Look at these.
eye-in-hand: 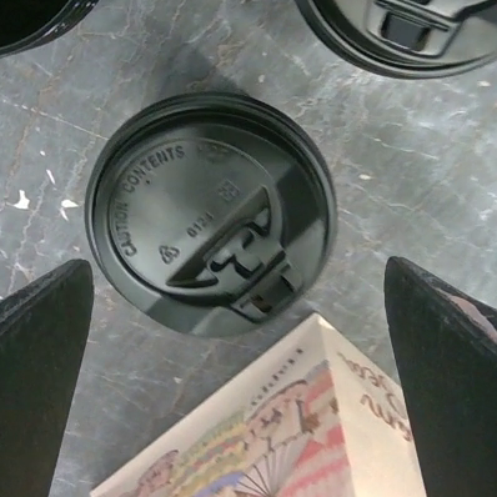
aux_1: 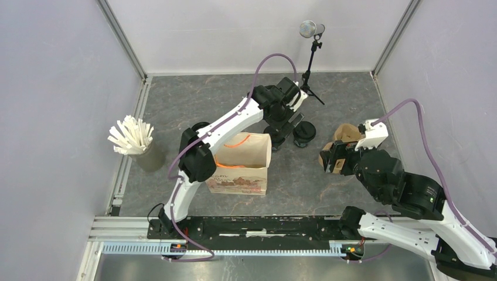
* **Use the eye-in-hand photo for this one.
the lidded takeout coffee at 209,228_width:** 3.3 inches
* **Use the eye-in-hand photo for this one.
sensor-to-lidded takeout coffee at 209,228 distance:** 7.2 inches
